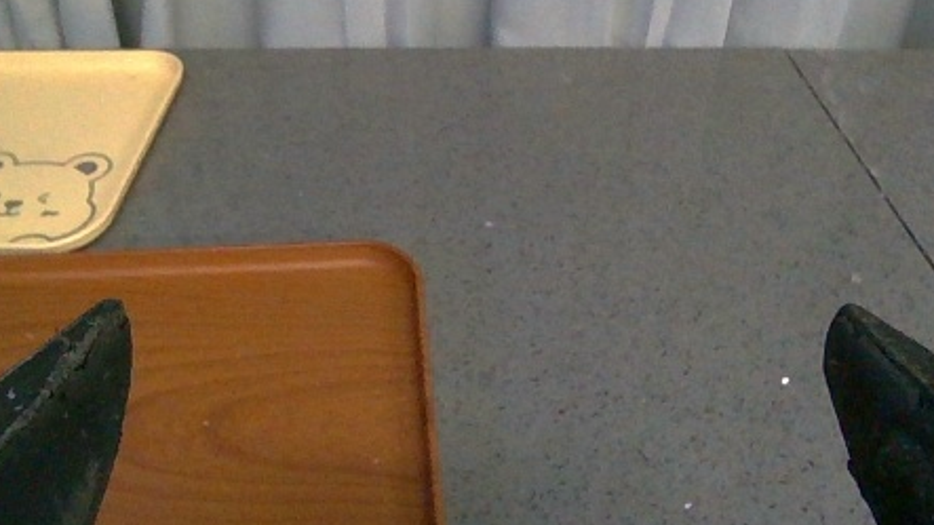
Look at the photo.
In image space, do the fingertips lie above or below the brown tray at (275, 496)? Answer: The fingertips appear above the brown tray at (275, 496) in the photo.
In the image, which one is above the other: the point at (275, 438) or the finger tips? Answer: The finger tips appear above the point at (275, 438) in the image.
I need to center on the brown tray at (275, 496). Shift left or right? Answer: Going by the photo, left.
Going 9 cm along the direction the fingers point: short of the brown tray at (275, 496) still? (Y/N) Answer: Y
